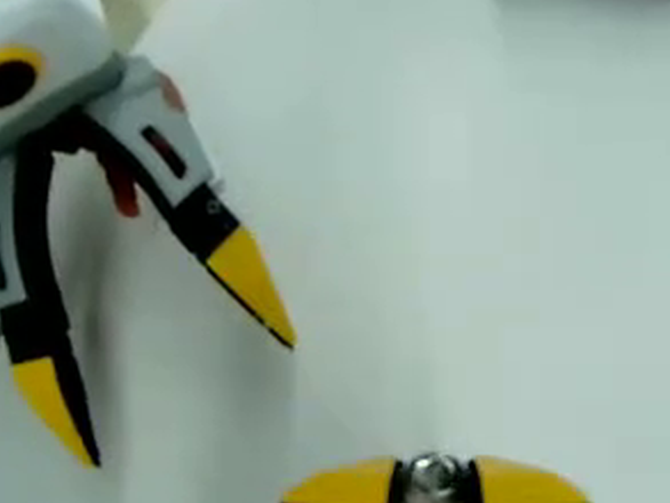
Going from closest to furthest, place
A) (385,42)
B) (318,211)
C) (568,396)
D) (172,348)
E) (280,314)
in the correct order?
(280,314) → (568,396) → (172,348) → (318,211) → (385,42)

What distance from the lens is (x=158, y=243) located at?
259mm

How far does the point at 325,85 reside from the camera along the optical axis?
31.0 centimetres

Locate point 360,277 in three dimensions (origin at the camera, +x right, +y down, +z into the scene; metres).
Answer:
(0.013, 0.013, 0.243)

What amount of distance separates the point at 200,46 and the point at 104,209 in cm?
15.0

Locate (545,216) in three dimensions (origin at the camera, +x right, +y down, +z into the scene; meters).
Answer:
(0.119, -0.020, 0.254)

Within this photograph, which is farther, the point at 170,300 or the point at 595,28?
the point at 595,28

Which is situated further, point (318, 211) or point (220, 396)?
point (318, 211)

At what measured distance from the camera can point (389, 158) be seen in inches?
10.93

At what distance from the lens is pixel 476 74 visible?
1.022 ft

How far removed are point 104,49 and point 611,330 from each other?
0.264m

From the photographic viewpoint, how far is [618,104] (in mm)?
296

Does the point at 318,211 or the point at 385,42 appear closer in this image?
the point at 318,211

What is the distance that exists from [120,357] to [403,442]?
14.7 centimetres

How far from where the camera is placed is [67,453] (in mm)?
205

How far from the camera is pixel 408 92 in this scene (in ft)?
0.996

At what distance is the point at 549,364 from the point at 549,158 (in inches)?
5.22

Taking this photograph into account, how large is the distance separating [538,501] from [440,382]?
140 millimetres

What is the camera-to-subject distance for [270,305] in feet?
0.586

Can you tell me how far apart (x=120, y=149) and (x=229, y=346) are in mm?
106

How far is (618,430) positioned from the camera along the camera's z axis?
0.636ft

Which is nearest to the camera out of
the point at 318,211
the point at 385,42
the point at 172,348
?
the point at 172,348

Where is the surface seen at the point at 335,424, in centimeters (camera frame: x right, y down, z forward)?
(-0.2, 7.8, 20.9)
